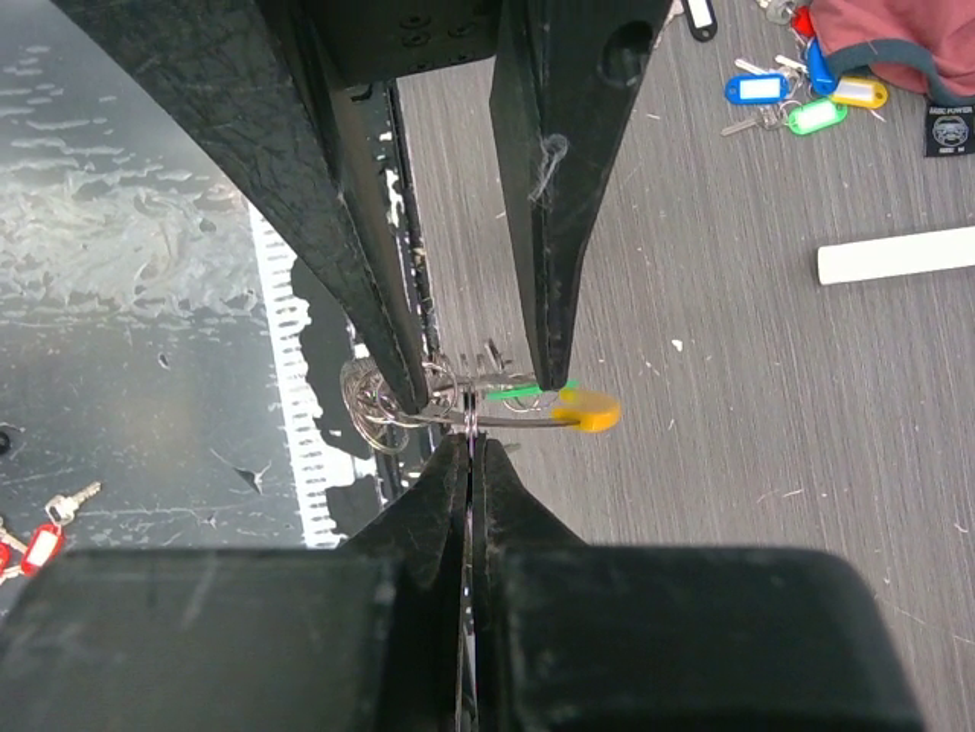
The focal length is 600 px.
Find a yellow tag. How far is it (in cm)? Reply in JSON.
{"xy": [858, 92], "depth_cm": 46.6}
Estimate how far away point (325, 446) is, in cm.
49.4
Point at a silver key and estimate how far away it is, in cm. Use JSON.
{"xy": [63, 507], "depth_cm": 50.3}
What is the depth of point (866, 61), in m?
0.437
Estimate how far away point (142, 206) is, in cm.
49.5
